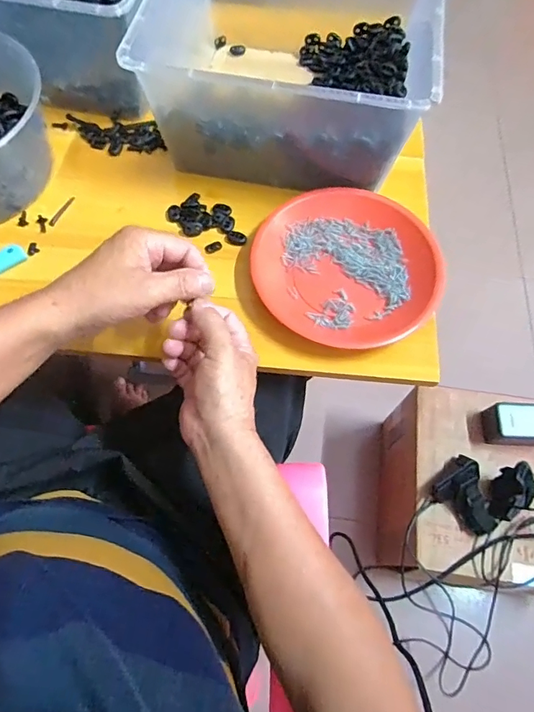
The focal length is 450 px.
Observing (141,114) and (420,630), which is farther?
(420,630)

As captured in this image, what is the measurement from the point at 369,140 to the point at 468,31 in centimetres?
227.2

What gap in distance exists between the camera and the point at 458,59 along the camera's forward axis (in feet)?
7.220

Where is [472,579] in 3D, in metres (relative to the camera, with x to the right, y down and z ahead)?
(0.277, 0.301, 0.609)

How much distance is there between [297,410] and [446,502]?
1.035 feet

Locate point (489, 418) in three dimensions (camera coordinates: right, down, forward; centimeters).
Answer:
(34.3, 9.6, 69.8)

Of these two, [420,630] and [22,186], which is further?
[420,630]

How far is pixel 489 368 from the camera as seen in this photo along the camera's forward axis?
1109 mm

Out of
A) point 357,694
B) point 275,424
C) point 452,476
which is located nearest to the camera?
point 357,694

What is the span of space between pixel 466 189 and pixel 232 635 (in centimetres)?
134.0

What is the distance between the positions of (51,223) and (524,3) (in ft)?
7.920

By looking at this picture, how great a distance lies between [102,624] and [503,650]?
919 millimetres

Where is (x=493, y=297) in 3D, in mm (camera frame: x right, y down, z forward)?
(568, -147, 1132)

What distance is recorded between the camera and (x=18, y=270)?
0.489 m

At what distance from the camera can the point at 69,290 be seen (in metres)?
0.333

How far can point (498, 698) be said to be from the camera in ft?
2.884

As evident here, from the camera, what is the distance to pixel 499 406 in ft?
2.207

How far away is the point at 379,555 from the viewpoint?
0.810 m

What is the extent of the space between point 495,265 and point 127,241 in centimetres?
107.2

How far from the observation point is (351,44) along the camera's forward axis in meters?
0.602

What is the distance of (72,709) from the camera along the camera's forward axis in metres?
0.222

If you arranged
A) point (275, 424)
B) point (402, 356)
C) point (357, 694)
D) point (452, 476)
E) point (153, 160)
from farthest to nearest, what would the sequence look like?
1. point (452, 476)
2. point (153, 160)
3. point (275, 424)
4. point (402, 356)
5. point (357, 694)

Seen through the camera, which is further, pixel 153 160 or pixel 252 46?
pixel 252 46
